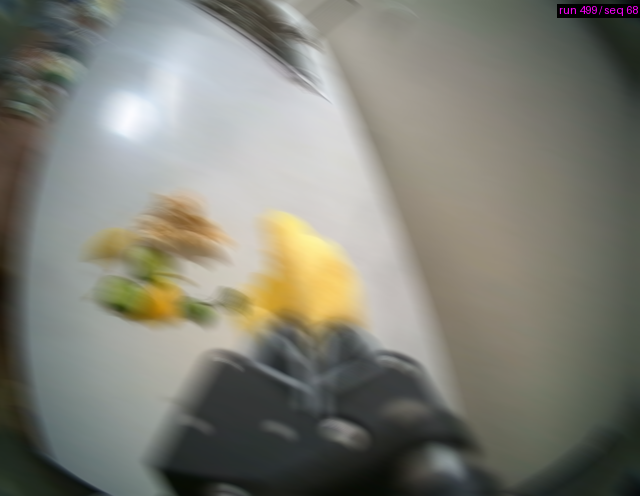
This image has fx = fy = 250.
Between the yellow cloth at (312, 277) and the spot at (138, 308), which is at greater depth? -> I think the spot at (138, 308).
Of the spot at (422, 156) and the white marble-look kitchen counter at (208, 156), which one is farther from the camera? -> The spot at (422, 156) is farther.
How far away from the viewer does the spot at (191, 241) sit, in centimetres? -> Maybe 22.4 cm.
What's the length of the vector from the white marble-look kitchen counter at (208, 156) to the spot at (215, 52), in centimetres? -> Straight line: 25.6 cm.
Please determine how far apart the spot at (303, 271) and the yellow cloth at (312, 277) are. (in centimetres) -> The distance is about 0.5 cm.
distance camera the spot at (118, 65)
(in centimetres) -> The camera is 21.9 cm from the spot at (118, 65).
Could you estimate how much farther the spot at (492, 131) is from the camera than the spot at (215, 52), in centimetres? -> The gap is 35.5 cm.
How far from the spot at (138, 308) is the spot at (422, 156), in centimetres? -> Straight line: 97.7 cm.
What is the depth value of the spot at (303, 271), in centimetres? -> It's about 10.4 cm away.
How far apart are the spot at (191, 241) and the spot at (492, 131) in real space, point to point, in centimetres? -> Around 96.3 cm, point to point.
